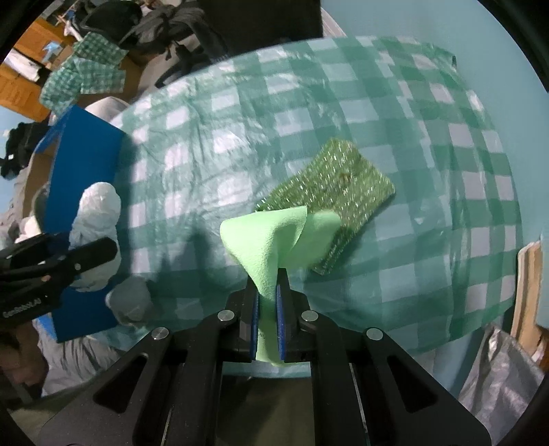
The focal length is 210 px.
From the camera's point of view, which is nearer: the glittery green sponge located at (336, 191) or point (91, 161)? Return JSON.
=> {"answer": "glittery green sponge located at (336, 191)"}
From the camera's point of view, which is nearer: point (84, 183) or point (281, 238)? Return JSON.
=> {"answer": "point (281, 238)"}
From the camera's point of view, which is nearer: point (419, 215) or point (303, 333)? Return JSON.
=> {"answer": "point (303, 333)"}
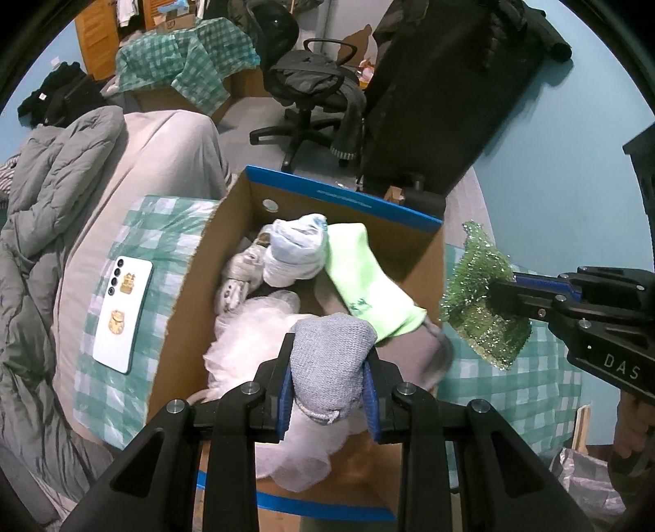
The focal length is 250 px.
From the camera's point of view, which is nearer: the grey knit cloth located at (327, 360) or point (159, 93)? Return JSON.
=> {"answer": "grey knit cloth located at (327, 360)"}
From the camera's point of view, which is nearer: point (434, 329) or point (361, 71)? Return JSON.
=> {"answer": "point (434, 329)"}
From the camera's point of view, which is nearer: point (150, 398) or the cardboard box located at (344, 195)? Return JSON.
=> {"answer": "point (150, 398)"}
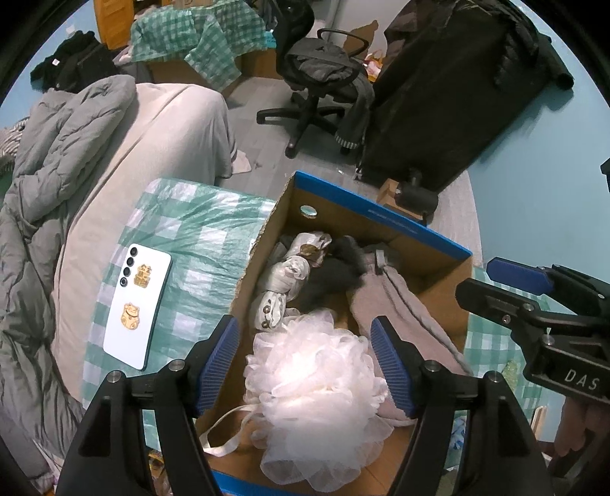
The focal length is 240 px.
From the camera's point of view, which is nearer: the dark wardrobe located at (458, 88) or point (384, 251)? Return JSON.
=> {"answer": "point (384, 251)"}
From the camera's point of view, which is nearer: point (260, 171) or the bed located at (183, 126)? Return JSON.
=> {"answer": "bed located at (183, 126)"}
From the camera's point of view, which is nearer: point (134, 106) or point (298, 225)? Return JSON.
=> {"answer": "point (298, 225)"}
